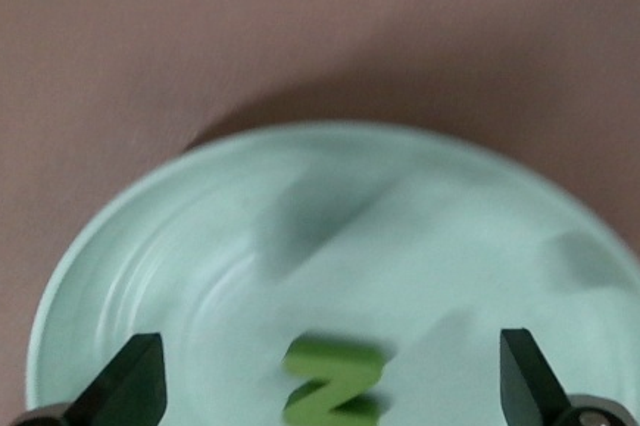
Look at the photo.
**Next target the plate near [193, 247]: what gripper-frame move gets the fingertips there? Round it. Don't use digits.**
Left: six centimetres, up: one centimetre, forward: seven centimetres.

